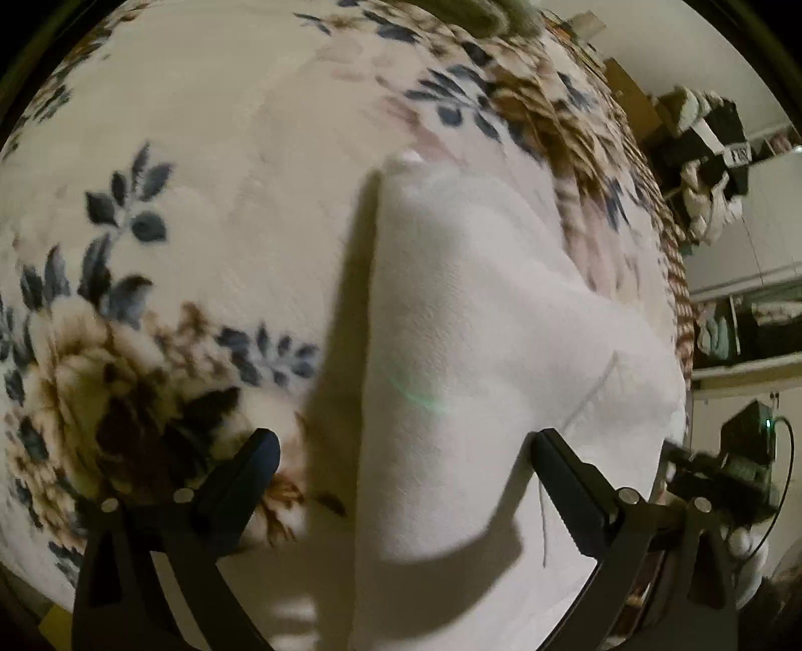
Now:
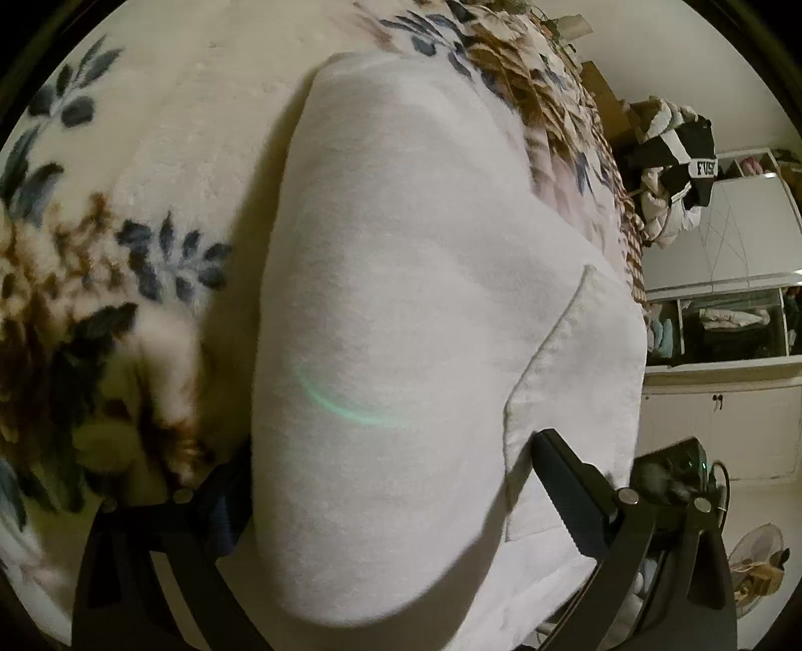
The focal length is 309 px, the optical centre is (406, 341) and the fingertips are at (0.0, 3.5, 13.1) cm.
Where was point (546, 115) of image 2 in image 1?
[574, 153]
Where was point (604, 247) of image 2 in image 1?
[639, 283]
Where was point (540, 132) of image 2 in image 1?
[569, 183]
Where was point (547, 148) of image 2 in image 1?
[577, 198]
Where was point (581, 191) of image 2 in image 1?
[615, 227]
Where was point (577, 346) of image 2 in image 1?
[601, 416]
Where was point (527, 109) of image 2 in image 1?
[555, 159]
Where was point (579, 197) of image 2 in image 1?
[613, 235]
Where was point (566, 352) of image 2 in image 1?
[589, 423]
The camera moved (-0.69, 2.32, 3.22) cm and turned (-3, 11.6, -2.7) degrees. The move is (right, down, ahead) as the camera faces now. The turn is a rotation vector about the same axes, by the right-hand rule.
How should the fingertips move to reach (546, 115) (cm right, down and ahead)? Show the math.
Same point in image 1: (574, 153)
Lens distortion: too large to triangulate
Estimated depth ~ 18.5 cm
Right of the camera ~ 11.6 cm
Down from the camera ~ -18.7 cm
From the fingertips = (right, down, depth) - fingertips = (11.6, -18.7, 18.5) - (0.0, 3.5, 13.1) = (11.6, -22.2, 5.4) cm
Would closing now pinch that exact spot? no
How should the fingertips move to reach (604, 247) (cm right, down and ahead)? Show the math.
Same point in image 1: (639, 283)
Lens distortion: too large to triangulate
Estimated depth ~ 24.1 cm
Right of the camera ~ 19.0 cm
Down from the camera ~ -9.0 cm
From the fingertips = (right, down, depth) - fingertips = (19.0, -9.0, 24.1) - (0.0, 3.5, 13.1) = (19.0, -12.5, 11.0) cm
Would closing now pinch that exact spot? no
